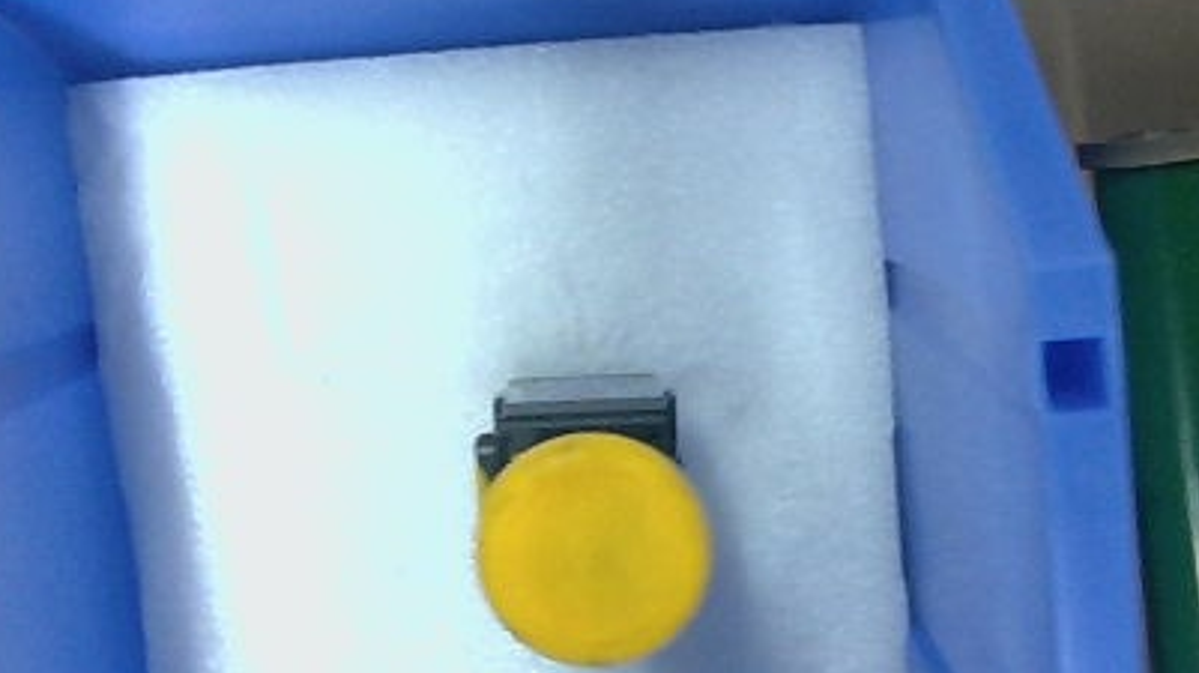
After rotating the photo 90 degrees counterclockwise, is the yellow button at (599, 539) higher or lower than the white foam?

Higher

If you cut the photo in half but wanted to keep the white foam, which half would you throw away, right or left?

Right

